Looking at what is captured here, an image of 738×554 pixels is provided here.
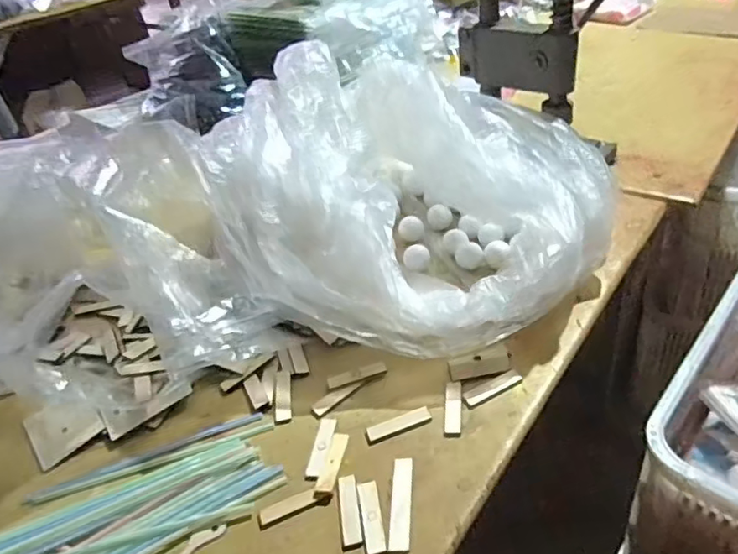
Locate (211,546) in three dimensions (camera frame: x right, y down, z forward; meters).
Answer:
(-0.122, 0.212, 0.465)

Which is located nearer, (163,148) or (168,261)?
(168,261)

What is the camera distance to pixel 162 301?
1.833ft

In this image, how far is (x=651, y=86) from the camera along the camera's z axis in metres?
1.123

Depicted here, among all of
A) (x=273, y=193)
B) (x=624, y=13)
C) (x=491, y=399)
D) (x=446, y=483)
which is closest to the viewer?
(x=446, y=483)

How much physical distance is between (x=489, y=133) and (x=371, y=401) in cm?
35.6

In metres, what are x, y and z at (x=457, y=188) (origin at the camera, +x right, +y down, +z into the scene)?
(0.113, -0.111, 0.697)

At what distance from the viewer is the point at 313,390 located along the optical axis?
0.582 meters

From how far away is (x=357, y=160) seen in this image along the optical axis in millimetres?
660

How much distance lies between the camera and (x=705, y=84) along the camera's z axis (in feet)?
3.449

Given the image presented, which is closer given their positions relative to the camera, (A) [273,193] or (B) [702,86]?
(A) [273,193]

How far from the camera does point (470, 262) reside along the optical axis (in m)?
0.693

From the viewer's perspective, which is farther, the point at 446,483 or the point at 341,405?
the point at 341,405

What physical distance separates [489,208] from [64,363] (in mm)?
507

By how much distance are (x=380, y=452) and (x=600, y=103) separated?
907mm

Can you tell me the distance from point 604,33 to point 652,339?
0.791m

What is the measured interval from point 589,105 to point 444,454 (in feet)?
2.888

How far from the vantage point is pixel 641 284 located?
1.176m

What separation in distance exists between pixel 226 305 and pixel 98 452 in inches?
7.12

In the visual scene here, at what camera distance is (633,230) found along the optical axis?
28.40 inches

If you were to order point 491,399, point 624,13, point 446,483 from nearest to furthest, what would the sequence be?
point 446,483
point 491,399
point 624,13

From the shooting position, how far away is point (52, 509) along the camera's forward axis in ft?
1.738

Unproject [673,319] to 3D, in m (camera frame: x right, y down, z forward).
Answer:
(0.652, 0.090, 1.151)
